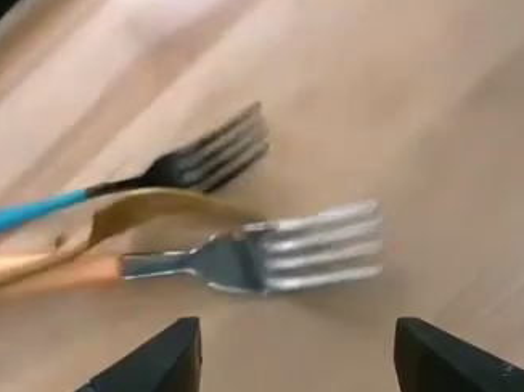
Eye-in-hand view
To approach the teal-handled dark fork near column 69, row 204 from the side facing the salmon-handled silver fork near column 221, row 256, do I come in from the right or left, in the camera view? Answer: Right.
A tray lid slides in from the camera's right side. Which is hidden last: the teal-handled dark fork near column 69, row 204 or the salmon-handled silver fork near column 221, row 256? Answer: The teal-handled dark fork.
